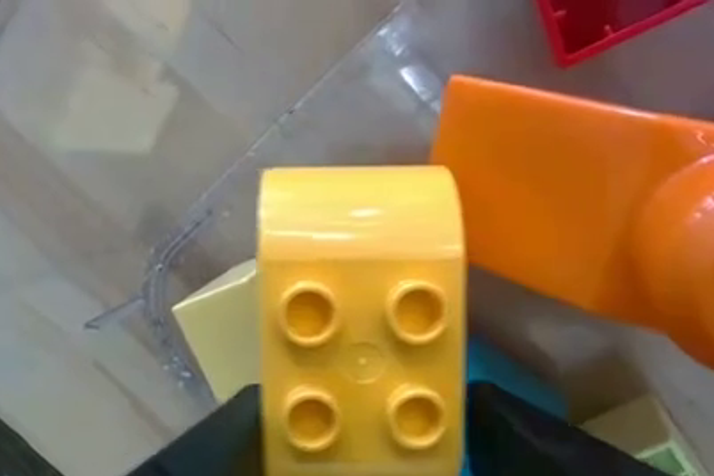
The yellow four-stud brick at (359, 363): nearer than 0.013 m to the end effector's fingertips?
nope

